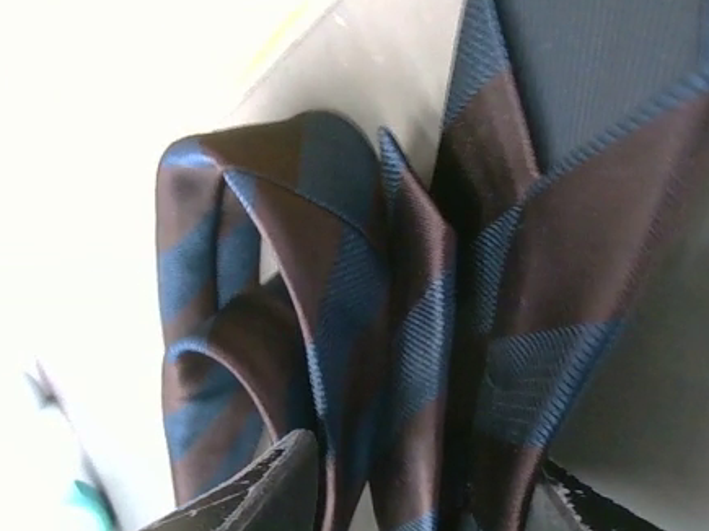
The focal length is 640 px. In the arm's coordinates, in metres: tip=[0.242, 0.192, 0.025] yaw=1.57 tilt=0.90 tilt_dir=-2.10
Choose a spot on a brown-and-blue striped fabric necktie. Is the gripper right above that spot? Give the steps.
Brown-and-blue striped fabric necktie: pixel (434, 321)
Where the gripper would land: (409, 442)
Gap right in the picture ~ 0.012 m
Gap up in the picture ~ 0.035 m
Picture right, in the arm's axes = (cos(yaw), sin(yaw)) = (cos(1.57), sin(1.57)) = (0.001, 1.000)
Picture up, in the arm's axes = (-sin(yaw), cos(yaw)) = (-1.000, 0.001)
Move = gap right * picture right + gap up * picture up = 0.012 * (0.001, 1.000) + 0.035 * (-1.000, 0.001) = (-0.035, 0.012) m
Goal = tip + move = (0.242, 0.192) + (-0.035, 0.012) = (0.207, 0.204) m
Distance to move = sqrt((-0.035)**2 + 0.012**2) = 0.037 m
Lined up (within 0.02 m)? 0.037 >= 0.02, so no
